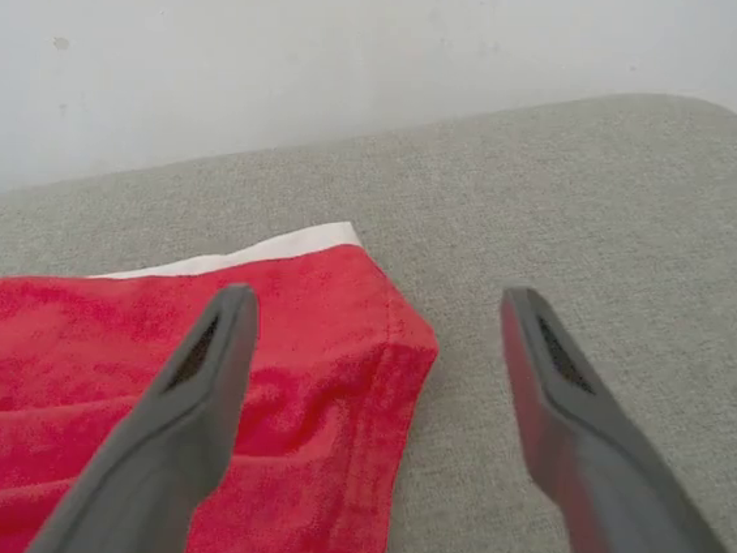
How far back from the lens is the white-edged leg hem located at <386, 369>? Roughly 204 mm.
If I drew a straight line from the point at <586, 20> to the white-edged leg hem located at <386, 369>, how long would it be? Roughly 376 mm.
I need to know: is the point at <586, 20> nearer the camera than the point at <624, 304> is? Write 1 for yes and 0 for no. 0
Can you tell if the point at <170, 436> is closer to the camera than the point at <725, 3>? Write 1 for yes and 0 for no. 1
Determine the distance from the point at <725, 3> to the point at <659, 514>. Roughly 523 mm.
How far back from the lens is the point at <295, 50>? Roughly 456 mm.
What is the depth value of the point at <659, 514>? Roughly 71 mm.
